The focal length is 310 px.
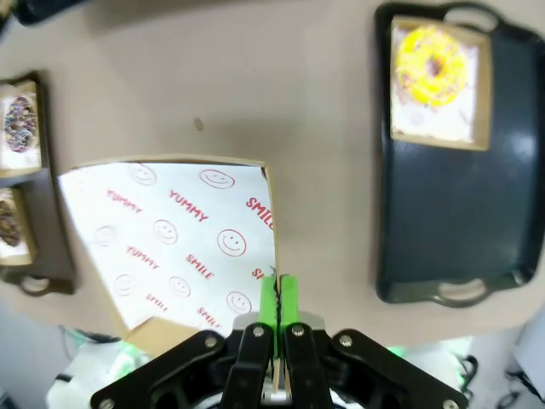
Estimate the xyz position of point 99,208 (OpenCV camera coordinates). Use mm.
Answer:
(-104, -2, 165)

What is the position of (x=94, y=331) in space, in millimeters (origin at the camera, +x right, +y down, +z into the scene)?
(-349, 234, 503)

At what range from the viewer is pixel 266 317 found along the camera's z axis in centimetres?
11.9

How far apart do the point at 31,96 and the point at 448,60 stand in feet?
1.893

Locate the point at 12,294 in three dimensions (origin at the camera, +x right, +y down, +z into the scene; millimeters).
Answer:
(-605, 191, 512)

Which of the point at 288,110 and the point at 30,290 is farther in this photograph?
the point at 30,290

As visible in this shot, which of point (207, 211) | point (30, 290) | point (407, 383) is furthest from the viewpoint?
point (30, 290)

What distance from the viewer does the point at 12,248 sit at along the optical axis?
42.9 cm

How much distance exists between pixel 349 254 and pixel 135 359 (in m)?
0.652

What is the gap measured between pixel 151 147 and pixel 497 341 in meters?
2.117

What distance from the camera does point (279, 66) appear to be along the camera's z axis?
1.144 feet

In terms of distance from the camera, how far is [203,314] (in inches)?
7.53

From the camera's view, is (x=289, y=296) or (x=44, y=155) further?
(x=44, y=155)

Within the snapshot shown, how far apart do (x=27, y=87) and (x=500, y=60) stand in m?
0.701

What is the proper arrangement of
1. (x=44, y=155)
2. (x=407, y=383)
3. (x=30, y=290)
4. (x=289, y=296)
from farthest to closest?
1. (x=30, y=290)
2. (x=44, y=155)
3. (x=289, y=296)
4. (x=407, y=383)

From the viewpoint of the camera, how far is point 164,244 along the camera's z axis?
16.5 cm

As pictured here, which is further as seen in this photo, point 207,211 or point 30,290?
point 30,290

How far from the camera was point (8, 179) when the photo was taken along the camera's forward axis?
1.388 ft

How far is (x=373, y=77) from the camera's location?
1.121 ft

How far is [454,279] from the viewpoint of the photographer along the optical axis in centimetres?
40.1

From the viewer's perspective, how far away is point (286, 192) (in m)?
0.393

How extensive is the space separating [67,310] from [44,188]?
248mm

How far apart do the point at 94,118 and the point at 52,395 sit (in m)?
0.605
